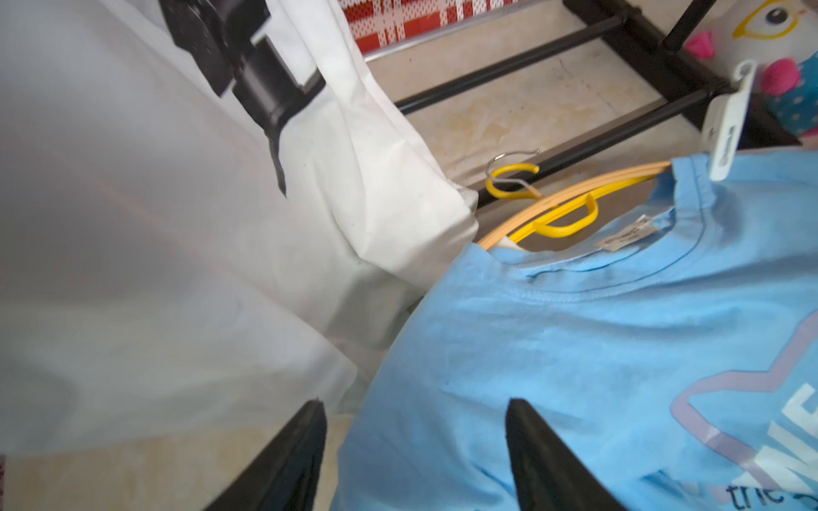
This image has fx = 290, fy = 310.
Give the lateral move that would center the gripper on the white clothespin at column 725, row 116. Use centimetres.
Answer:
Maybe 23.4 cm to the right.
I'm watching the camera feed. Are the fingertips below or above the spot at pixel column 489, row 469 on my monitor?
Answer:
In the image, the fingertips are above the spot at pixel column 489, row 469.
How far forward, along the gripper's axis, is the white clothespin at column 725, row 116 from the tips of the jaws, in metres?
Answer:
Close to 0.173 m.
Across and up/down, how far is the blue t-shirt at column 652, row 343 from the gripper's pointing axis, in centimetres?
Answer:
Shift 13.2 cm to the right and 2.5 cm down.
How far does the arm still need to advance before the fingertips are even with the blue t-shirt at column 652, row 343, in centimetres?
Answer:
The blue t-shirt at column 652, row 343: 5.8 cm.
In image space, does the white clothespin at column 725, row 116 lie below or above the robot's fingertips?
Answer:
The white clothespin at column 725, row 116 appears above the robot's fingertips in the image.
